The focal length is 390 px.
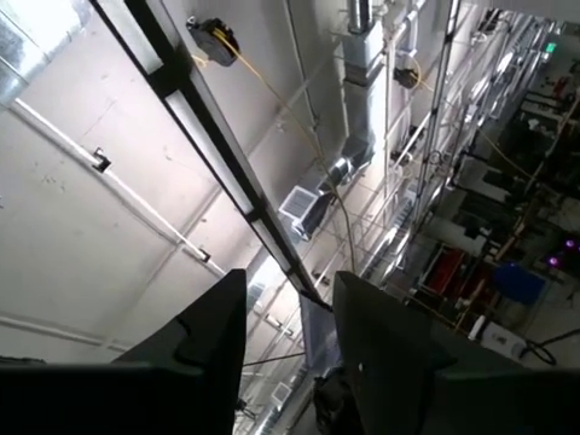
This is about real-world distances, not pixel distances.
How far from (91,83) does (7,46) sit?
0.982 meters

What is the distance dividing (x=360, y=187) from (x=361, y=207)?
1.135 feet

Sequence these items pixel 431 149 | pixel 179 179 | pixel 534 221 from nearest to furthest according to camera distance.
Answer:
1. pixel 179 179
2. pixel 534 221
3. pixel 431 149

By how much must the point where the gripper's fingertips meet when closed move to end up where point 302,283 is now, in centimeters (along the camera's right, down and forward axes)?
(10.9, 59.8, 360.8)

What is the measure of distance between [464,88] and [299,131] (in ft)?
9.559

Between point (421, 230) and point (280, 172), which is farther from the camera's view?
point (421, 230)

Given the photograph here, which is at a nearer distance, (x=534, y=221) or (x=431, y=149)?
(x=534, y=221)

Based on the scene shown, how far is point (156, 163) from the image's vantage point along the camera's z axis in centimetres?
285.7

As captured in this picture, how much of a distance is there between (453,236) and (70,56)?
17.131 feet

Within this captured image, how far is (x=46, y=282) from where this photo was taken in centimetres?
248.0

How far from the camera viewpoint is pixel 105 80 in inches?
88.89

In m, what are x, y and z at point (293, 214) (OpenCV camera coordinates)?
(0.022, -0.032, 4.306)

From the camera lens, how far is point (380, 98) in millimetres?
4693

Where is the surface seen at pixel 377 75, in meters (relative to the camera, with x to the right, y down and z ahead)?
(0.943, -1.548, 4.398)

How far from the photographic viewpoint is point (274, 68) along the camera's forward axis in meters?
3.398

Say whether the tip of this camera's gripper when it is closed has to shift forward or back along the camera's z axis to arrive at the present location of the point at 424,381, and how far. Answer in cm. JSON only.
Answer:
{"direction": "back", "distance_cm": 4.9}

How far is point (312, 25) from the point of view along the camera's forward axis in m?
3.592

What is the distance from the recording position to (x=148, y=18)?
4.110ft

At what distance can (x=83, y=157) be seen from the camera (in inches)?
91.82

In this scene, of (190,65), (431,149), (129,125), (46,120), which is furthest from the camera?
(431,149)

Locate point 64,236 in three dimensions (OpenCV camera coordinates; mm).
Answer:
(-1481, 123, 2456)

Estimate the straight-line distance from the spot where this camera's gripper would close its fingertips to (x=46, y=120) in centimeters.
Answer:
243.4

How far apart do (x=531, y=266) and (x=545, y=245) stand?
0.310 m

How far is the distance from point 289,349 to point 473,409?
19.047 ft

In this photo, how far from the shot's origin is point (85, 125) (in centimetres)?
226.1

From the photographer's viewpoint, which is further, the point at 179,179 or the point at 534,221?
the point at 534,221

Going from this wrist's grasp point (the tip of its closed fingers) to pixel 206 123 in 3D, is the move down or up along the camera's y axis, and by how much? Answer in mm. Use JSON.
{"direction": "up", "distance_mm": 447}
